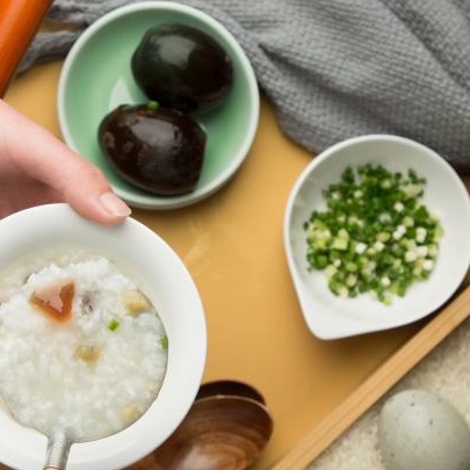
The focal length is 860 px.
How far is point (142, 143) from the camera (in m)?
0.505
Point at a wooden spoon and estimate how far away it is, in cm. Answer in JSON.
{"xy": [176, 460], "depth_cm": 51.5}
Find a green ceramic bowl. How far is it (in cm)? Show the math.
Pixel: (117, 87)
Edges: (70, 51), (248, 151)
Span in the image = √((248 − 70)² + (151 − 51)²) = 204 px
Real span ≈ 13.0 cm
Depth = focal length × real span / span in the image = 860 × 13.0 / 204 = 54.8 cm
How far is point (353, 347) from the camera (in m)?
0.553
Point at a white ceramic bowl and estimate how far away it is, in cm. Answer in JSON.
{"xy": [22, 246], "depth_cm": 37.3}
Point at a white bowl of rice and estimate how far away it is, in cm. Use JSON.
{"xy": [117, 327], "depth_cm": 37.8}
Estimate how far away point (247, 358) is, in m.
0.548
